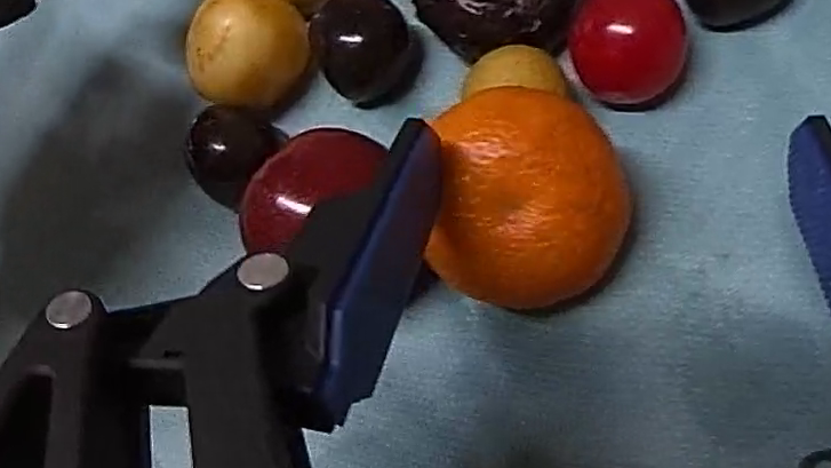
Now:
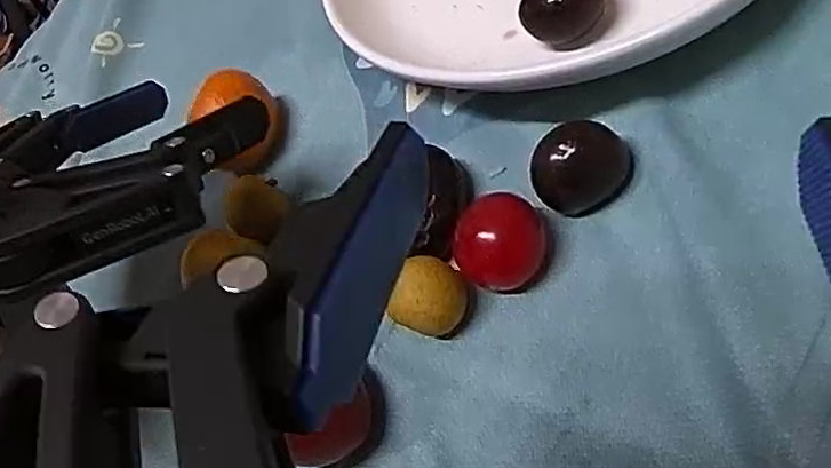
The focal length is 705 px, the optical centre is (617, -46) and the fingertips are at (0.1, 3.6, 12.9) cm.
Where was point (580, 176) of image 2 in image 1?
out of view
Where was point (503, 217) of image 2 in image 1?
[643, 10]
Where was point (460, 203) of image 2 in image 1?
out of view
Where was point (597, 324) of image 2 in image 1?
[743, 158]
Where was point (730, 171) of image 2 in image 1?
out of view
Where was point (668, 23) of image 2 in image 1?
out of view
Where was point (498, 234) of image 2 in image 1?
[636, 27]
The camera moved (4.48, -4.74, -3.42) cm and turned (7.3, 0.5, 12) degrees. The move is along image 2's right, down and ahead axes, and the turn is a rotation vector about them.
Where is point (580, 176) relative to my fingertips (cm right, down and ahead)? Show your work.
Match in image 1: out of view, so can't triangulate
Depth by eye ≈ 20.7 cm
Right of the camera ≈ -1.2 cm
Down from the camera ≈ 6.8 cm
From the fingertips = (right, down, depth) − fingertips = (-1.2, 6.8, 20.7) − (0.1, 3.6, 12.9) = (-1.3, 3.2, 7.8) cm
If I closed now, would that point be between the fingertips? no
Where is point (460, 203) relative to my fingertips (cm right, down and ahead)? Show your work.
Match in image 1: out of view, so can't triangulate
Depth by eye ≈ 21.7 cm
Right of the camera ≈ -5.2 cm
Down from the camera ≈ 8.2 cm
From the fingertips = (right, down, depth) − fingertips = (-5.2, 8.2, 21.7) − (0.1, 3.6, 12.9) = (-5.3, 4.6, 8.8) cm
If I closed now, would that point be between the fingertips? no
